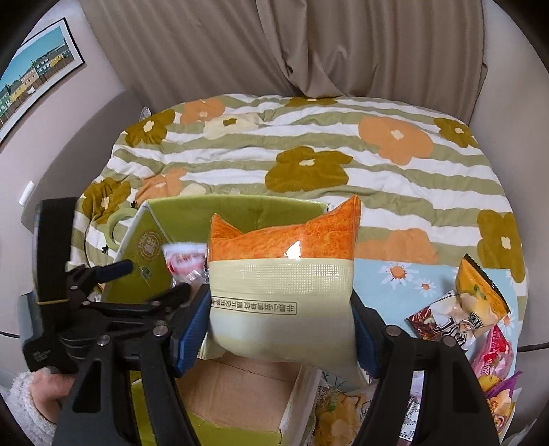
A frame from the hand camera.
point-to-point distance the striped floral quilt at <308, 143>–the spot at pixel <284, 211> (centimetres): 57
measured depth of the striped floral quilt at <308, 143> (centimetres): 70
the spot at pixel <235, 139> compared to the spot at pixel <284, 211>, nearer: spot at pixel <284, 211>
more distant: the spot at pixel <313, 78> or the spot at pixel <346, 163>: spot at pixel <313, 78>
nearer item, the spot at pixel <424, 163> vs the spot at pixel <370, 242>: spot at pixel <370, 242>
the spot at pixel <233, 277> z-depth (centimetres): 9
